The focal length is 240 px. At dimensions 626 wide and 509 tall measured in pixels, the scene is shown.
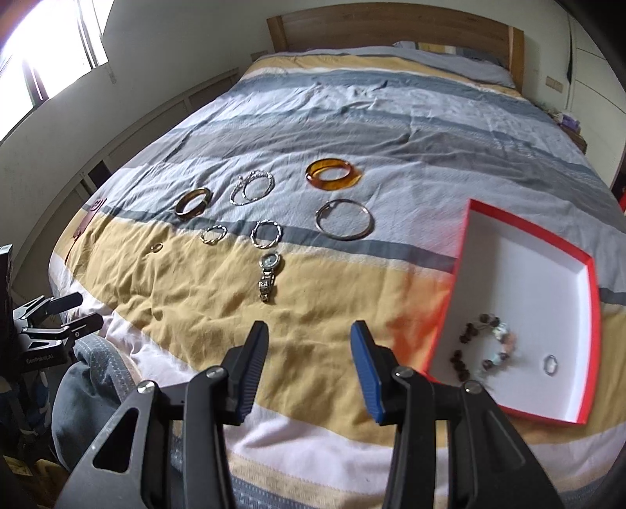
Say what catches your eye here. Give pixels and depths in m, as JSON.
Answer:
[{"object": "silver metal-link wristwatch", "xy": [268, 274], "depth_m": 0.257}]

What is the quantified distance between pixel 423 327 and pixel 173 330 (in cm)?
25.0

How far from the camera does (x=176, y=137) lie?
0.666 meters

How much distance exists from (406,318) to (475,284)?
0.089m

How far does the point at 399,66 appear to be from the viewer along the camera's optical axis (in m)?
0.855

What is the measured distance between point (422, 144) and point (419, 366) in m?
0.382

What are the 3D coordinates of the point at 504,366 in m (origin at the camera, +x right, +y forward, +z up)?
(0.181, 0.152, -0.095)

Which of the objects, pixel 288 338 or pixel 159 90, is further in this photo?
pixel 159 90

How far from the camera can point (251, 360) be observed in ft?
0.281

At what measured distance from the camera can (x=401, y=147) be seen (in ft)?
1.217

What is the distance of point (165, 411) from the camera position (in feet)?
0.187

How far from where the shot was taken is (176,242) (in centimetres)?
31.9

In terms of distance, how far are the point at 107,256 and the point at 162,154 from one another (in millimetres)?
403

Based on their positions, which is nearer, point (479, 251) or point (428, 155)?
point (479, 251)

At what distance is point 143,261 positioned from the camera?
307 mm

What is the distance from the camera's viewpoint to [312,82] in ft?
2.652

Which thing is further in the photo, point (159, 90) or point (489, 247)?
point (159, 90)

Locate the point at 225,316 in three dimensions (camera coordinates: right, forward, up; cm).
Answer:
(-8.4, 22.8, -5.4)
